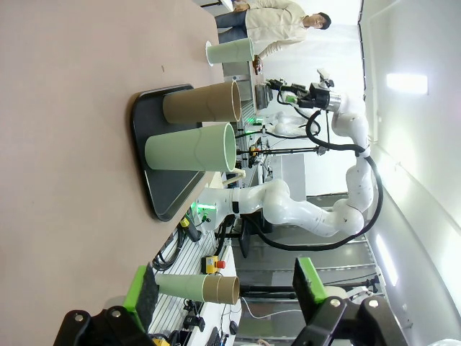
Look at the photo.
Input: The mint cup at [207, 148] — how wide is it in reality?
Output: 0.069 m.
Input: Straight-line distance, the black tray at [168, 187] to the mint cup at [207, 148]?
Output: 0.219 m.
Input: depth from camera for the mint cup at [207, 148]
Output: 0.416 m.
Input: What's the span of the mint cup at [207, 148] along its longest direction?
Output: 0.166 m.
Input: If I'm looking through this camera, how far away is the black tray?
Output: 0.597 m.
